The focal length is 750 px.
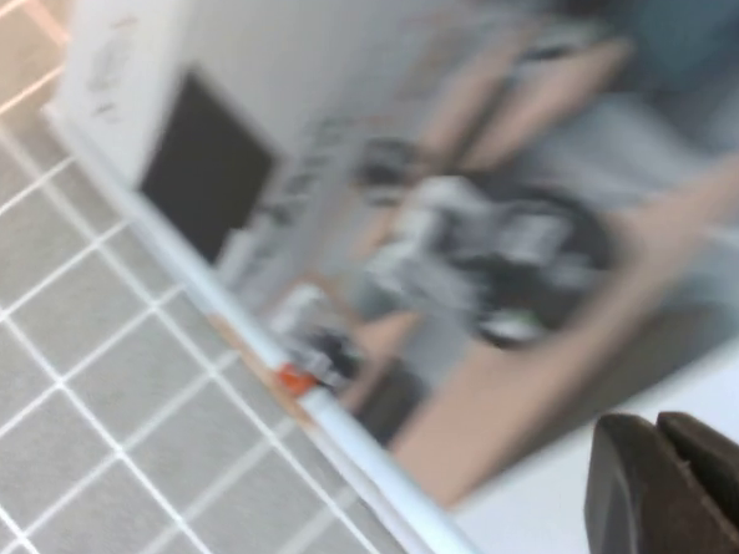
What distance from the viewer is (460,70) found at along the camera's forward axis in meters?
0.362

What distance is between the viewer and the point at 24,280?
1.090 ft

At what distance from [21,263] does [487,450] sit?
0.718 ft

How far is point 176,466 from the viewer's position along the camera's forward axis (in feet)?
1.039

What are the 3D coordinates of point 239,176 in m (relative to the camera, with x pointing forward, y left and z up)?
(0.331, 0.057, 0.045)

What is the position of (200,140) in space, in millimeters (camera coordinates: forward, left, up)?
(334, 75, 61)

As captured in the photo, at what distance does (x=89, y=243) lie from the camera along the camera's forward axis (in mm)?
338

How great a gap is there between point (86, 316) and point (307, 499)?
0.124 metres

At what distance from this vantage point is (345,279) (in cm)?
32.3

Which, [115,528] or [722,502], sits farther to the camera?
[115,528]

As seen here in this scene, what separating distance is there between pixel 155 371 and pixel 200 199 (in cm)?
7.7

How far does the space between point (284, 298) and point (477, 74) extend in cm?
14.4

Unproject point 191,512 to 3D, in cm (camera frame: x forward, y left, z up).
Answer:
(31.8, 7.5, -10.0)

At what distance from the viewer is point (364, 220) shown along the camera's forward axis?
331 millimetres

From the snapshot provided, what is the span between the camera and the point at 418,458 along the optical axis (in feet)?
1.021

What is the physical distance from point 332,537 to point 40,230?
0.187 metres

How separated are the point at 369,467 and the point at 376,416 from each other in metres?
0.021

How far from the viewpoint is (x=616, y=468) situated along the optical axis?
4.01 inches

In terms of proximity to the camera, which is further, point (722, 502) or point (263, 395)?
point (263, 395)

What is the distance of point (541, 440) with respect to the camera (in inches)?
12.39
